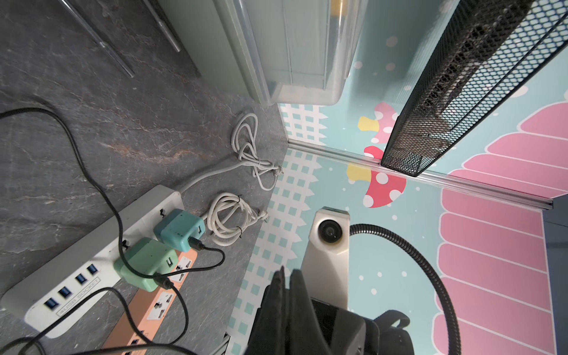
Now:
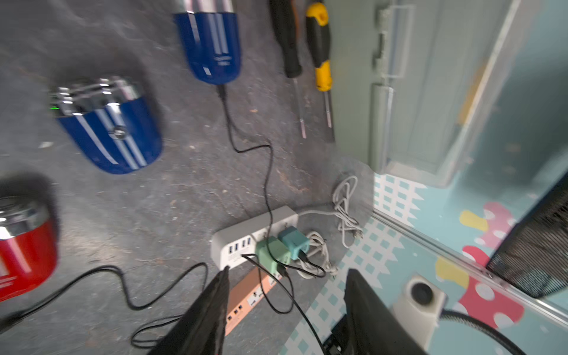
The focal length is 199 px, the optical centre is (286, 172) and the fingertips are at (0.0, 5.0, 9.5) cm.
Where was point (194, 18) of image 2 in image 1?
out of view
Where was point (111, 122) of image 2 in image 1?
out of view
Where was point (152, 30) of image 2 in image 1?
out of view
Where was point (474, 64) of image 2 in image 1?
out of view
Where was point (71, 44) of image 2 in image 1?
out of view
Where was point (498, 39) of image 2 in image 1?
out of view
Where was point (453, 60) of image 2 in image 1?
out of view
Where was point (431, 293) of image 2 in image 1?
[338, 227]
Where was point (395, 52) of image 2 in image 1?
out of view
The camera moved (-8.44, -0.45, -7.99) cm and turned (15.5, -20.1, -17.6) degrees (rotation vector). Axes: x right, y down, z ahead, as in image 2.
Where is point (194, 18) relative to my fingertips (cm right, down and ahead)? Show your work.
In image 1: out of view, so can't triangulate
Depth by eye ≈ 16.0 cm
Right of the camera ≈ -7.5 cm
Down from the camera ≈ -11.7 cm
From the fingertips = (right, down, depth) − fingertips = (-7.5, -11.7, 16.0) − (0.0, 5.0, 9.5) = (-7.5, -16.7, 6.5) cm
Between the fingers? no
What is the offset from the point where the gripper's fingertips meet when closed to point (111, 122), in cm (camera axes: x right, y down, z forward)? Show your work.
In image 1: out of view, so can't triangulate
Depth by eye ≈ 14.5 cm
Right of the camera ≈ -12.8 cm
Down from the camera ≈ -3.4 cm
From the fingertips = (right, down, depth) − fingertips = (-12.8, -3.4, 14.5) − (0.0, 5.0, 9.5) = (-12.8, -8.4, 5.0) cm
Between the fingers? no
